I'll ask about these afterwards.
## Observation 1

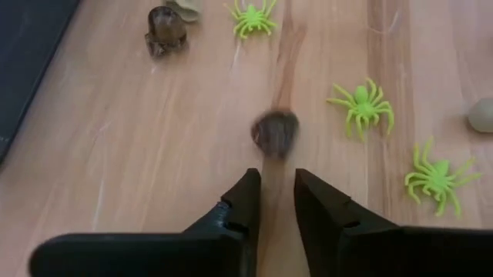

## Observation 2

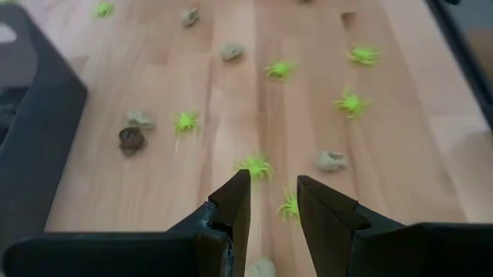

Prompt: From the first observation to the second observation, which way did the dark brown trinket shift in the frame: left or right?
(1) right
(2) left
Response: (2) left

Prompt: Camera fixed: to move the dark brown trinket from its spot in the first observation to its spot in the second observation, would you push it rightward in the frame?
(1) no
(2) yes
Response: (1) no

